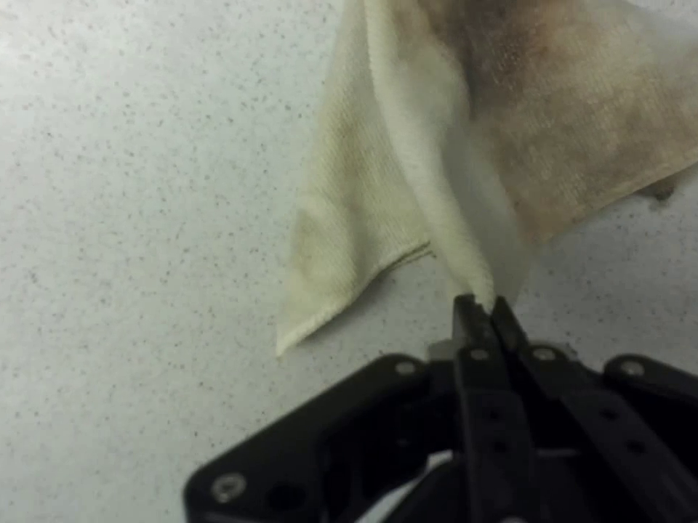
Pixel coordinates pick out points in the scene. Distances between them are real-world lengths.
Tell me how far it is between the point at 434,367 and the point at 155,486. Looks like 234 mm.
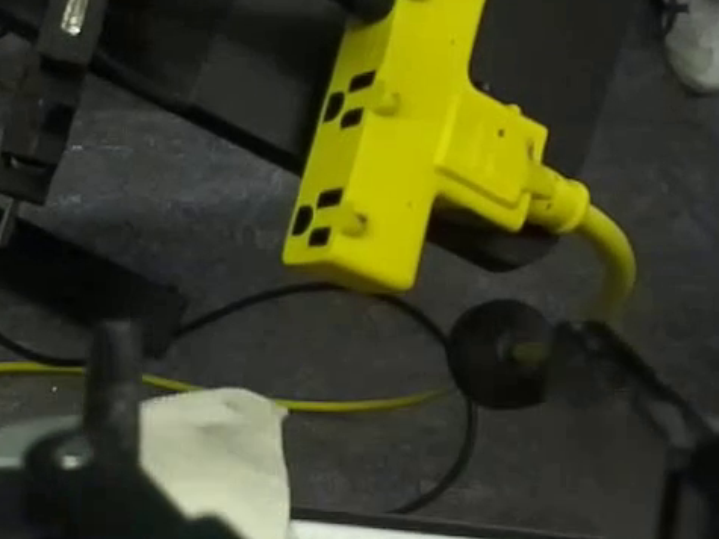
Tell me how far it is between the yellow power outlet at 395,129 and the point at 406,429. Looks like 976 mm.
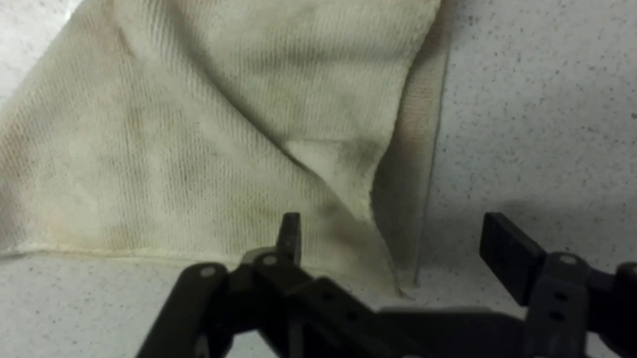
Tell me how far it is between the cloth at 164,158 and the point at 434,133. Looks like 135 mm.
